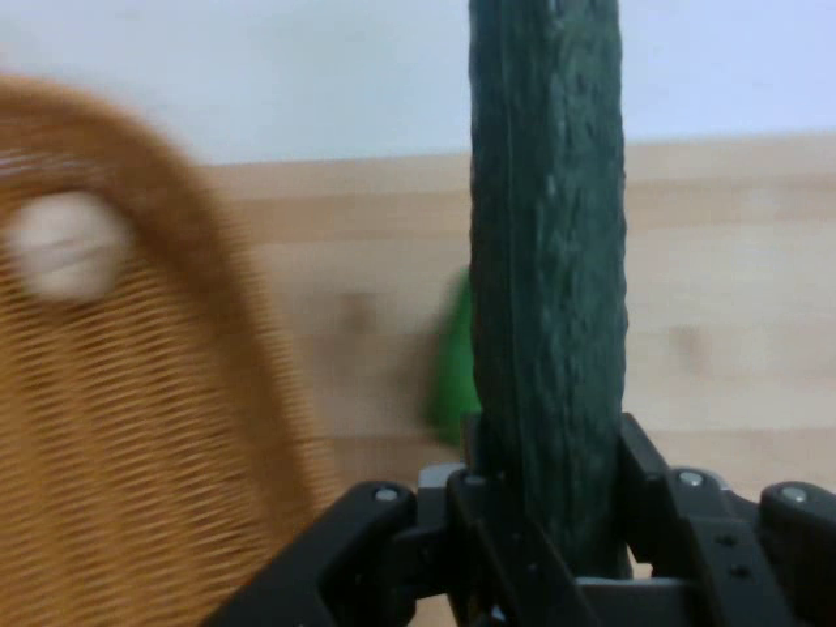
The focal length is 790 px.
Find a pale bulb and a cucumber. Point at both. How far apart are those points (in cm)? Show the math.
Pale bulb: at (65, 247), depth: about 34.1 cm
Cucumber: at (549, 274), depth: about 14.0 cm
Offset across the image: about 17.5 cm
Depth offset = 34.1 - 14.0 = 20.1 cm
Total distance = sqrt(offset across the image^2 + depth offset^2) = sqrt(17.5^2 + 20.1^2) = 26.7 cm
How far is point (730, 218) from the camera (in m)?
0.372
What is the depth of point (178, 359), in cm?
34.1
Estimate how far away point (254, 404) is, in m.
0.328
